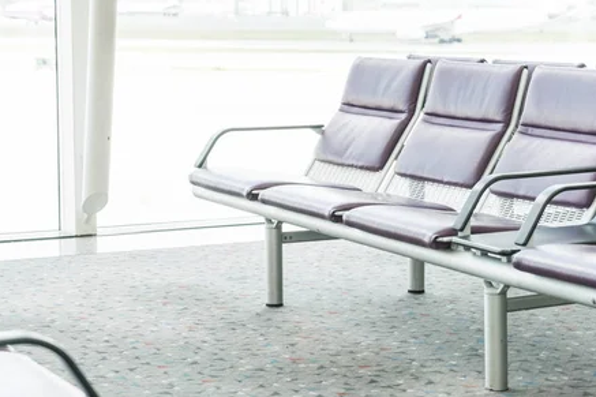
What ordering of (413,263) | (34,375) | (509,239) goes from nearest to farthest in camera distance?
(34,375)
(509,239)
(413,263)

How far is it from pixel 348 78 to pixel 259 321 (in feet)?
4.58

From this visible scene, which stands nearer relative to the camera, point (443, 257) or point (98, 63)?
point (443, 257)

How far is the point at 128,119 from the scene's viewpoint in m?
7.27

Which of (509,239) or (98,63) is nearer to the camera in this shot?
(509,239)

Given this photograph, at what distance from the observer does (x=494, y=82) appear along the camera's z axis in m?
4.70

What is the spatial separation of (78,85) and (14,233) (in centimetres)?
88

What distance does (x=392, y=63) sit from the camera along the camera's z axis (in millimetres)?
5363

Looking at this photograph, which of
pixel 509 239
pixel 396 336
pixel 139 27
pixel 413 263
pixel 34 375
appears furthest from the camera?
pixel 139 27

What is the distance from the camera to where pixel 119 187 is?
23.5 ft

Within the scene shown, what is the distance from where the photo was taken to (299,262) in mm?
5944

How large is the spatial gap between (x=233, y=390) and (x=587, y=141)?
1.49 m

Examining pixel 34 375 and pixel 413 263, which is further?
pixel 413 263

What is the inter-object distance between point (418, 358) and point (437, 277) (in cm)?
138

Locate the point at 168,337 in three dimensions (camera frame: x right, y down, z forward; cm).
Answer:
(-47, 51, 450)

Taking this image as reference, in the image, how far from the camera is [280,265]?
4.95 meters

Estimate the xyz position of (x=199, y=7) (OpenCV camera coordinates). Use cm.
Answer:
(-58, -113, 721)

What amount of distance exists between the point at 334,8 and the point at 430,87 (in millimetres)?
2522

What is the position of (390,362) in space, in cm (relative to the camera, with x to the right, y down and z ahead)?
(31, 55, 413)

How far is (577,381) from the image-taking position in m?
3.88

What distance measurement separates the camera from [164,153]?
7473 mm

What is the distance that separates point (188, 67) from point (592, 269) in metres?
4.45

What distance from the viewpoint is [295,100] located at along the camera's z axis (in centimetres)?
768
